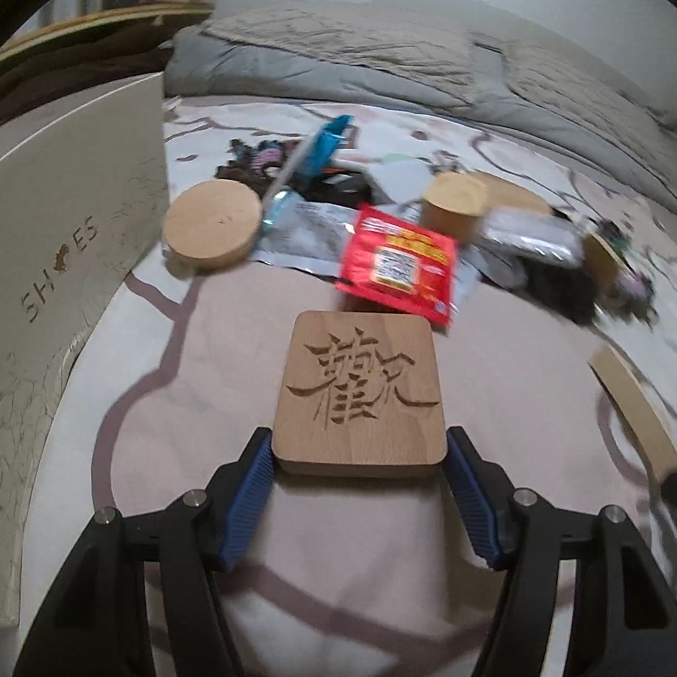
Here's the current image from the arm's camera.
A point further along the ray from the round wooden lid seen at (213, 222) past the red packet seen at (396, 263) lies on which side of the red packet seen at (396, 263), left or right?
right
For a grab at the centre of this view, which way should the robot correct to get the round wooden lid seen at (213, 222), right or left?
left
